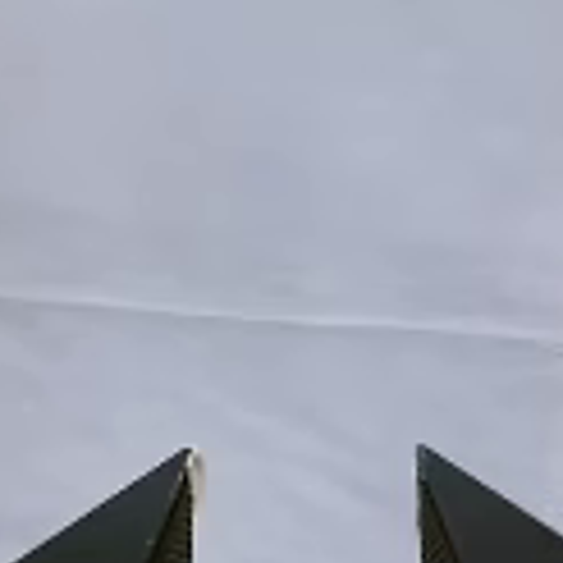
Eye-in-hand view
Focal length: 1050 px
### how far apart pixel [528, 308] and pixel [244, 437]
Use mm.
107 mm

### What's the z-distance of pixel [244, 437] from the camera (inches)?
14 in

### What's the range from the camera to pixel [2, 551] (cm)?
41 cm

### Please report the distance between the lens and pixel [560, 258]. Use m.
0.32 m

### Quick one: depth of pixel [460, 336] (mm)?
332 mm

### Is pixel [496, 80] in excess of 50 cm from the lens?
no

